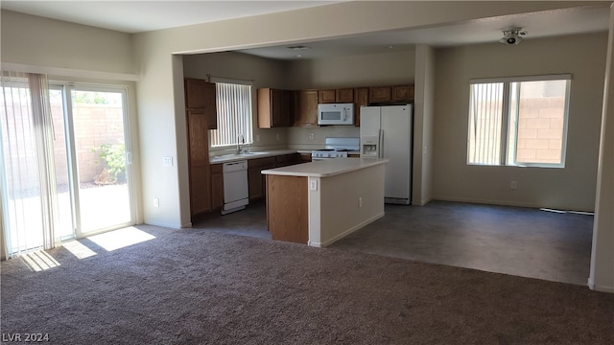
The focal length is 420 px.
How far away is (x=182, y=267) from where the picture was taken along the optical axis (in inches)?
168

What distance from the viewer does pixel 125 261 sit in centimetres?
449

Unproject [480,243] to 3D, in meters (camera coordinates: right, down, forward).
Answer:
(2.07, 0.86, 5.01)

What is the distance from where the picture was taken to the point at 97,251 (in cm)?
486

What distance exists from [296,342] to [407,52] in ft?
20.6

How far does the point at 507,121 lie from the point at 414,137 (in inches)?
63.0

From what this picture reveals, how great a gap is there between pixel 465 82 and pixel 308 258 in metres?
4.71

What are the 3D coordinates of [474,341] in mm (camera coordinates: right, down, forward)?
(1120, 1133, 2799)

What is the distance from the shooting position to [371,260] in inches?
174

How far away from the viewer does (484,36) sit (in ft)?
21.0

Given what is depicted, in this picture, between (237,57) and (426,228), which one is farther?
(237,57)

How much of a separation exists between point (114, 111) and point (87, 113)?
39 cm

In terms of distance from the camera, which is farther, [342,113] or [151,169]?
[342,113]

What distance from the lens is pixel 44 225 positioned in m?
4.92

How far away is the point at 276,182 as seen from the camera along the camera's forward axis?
5156 millimetres

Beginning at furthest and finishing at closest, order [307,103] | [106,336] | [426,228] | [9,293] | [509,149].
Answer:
[307,103], [509,149], [426,228], [9,293], [106,336]

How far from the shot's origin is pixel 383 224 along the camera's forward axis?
5.96 meters

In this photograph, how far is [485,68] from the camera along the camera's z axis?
7180mm

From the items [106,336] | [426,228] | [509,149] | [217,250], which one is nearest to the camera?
[106,336]

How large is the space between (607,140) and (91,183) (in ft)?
18.8

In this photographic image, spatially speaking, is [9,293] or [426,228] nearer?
[9,293]

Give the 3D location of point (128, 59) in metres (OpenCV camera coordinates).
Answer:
(-2.49, -1.57, 5.83)

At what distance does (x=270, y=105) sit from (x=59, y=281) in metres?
5.08
